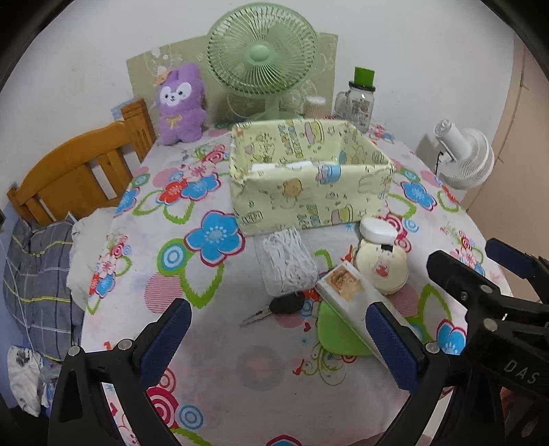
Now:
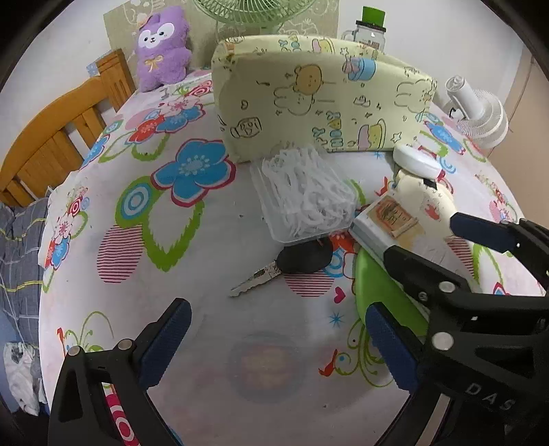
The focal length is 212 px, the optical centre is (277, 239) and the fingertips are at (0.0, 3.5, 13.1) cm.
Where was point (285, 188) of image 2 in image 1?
[277, 260]
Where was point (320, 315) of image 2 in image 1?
[294, 339]
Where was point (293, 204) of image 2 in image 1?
[281, 271]
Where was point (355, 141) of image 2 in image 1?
[329, 220]
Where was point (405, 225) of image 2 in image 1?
[349, 286]
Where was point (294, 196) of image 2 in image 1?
[282, 266]
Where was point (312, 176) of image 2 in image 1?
[293, 254]
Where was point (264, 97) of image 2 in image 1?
[264, 200]
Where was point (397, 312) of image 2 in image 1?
[343, 340]
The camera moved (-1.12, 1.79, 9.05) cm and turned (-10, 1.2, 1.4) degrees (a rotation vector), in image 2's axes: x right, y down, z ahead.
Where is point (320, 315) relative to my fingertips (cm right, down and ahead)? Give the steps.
Match in image 1: (294, 339)
Lens distortion: small
Corrected for the turn = (294, 339) rotated by (10, -1.2, -1.4) degrees = (290, 296)
Parallax in x = 290 - 320 = -30 px
Pixels from centre = 290 - 277 = 13 px
Depth = (focal length × move right - pixels from centre × move ahead) / parallax = (212 × (-1.12) - 13 × 9.05) / (-30) = (-237.44 - 117.65) / (-30) = -355.09 / (-30) = 11.8 cm
Right of the camera ≈ 2.6 cm
Down from the camera ≈ 4.5 cm
From the fingertips = (right, down, depth) - fingertips = (2.6, 4.5, 11.8) - (0.0, 3.5, 13.1) = (2.6, 1.0, -1.3) cm
If I closed now, would that point be between the fingertips? maybe
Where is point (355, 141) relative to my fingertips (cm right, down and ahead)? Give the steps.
Match in image 1: (329, 220)
Lens distortion: too large to triangulate
Estimated depth ≈ 17.1 cm
Right of the camera ≈ 7.3 cm
Down from the camera ≈ -9.2 cm
From the fingertips = (right, down, depth) - fingertips = (7.3, -9.2, 17.1) - (0.0, 3.5, 13.1) = (7.3, -12.7, 4.0) cm
If I closed now, would that point be between the fingertips? no
